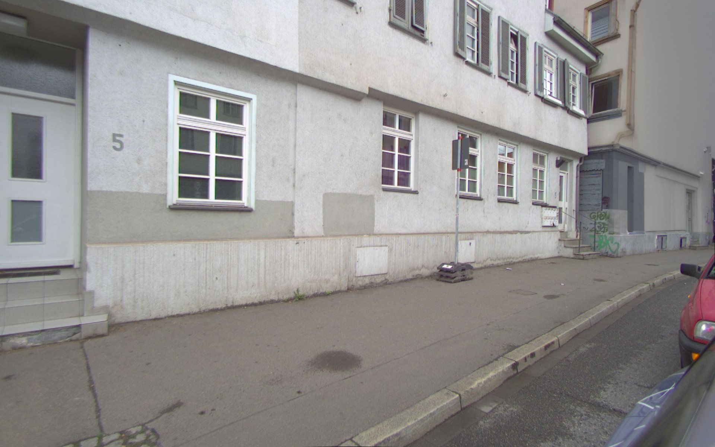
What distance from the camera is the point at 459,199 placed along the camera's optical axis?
29.4ft

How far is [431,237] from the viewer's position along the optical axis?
8.12 meters

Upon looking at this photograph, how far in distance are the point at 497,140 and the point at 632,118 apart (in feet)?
23.7

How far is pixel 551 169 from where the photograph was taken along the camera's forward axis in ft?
40.3

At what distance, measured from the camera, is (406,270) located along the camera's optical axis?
761cm

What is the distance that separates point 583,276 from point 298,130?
23.4 ft

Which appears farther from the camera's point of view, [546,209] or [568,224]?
[568,224]

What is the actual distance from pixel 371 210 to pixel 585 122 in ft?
35.2

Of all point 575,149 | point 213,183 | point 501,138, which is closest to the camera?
point 213,183

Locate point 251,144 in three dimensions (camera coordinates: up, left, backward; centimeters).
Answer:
(109, 153, -561)

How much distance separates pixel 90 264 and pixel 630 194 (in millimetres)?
15931

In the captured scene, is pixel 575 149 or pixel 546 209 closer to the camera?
pixel 546 209

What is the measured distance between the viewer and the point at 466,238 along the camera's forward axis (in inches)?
353

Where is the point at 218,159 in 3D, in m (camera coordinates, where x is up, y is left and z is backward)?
(0.84, 1.97, -5.40)

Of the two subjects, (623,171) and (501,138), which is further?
(623,171)

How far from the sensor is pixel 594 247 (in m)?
14.0

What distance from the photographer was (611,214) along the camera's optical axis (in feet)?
44.4

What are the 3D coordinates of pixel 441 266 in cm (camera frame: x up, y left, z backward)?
(-96, -186, -780)

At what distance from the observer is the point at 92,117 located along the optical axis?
171 inches

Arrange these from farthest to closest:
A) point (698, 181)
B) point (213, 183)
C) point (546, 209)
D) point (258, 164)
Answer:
point (698, 181)
point (546, 209)
point (258, 164)
point (213, 183)

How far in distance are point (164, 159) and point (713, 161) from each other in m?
22.3

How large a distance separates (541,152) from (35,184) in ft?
41.3

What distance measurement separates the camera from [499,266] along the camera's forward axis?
9669mm
